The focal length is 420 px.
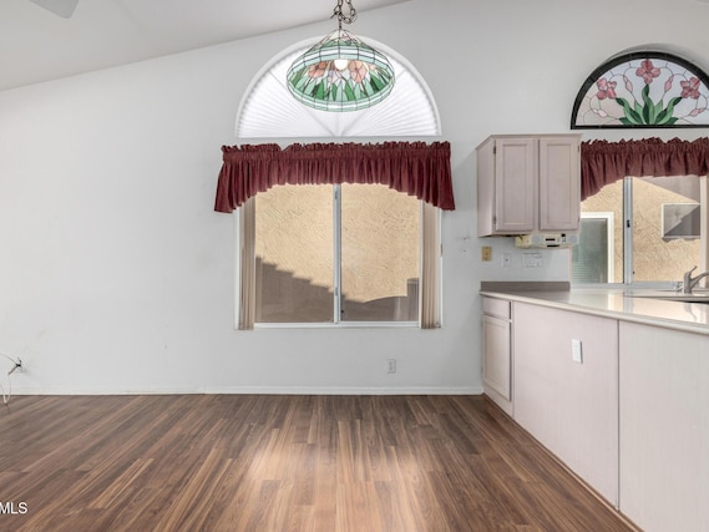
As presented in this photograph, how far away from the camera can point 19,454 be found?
251cm

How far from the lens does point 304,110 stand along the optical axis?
13.0ft

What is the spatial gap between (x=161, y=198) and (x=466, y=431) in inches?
128

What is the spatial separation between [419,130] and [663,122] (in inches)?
89.8

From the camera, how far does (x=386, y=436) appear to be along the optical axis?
2.85 m

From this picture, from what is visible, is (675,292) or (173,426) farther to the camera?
(675,292)

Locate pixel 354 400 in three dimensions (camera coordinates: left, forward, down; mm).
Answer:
(4, 3669, 1178)

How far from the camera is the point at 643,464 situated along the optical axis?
1.82 meters

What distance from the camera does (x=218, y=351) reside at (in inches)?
151

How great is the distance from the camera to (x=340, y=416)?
10.6 feet

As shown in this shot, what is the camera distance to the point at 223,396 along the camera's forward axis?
3728mm

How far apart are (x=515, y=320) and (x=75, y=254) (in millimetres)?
3898

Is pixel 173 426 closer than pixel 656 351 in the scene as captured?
No

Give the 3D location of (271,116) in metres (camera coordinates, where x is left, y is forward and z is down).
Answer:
(0.80, 3.99, -1.43)

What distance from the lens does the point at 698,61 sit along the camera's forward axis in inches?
161

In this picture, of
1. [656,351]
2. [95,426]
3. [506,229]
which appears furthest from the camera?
[506,229]

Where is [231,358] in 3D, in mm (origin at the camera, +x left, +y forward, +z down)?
(1148, 3844, 856)

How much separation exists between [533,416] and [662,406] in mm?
1188

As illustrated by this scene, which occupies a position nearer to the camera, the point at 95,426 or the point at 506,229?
the point at 95,426

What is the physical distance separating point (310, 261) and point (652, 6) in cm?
396

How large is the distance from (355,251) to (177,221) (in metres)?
1.70

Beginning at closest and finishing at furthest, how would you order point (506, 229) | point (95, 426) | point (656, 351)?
point (656, 351) < point (95, 426) < point (506, 229)

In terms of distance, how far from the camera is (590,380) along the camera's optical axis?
2198 mm
